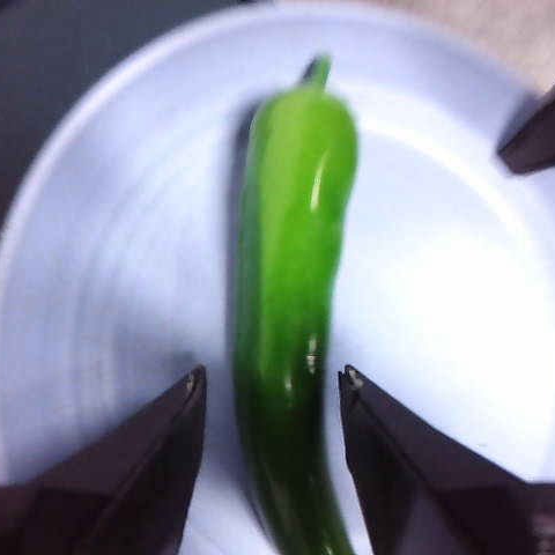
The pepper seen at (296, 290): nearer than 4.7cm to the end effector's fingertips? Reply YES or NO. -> YES
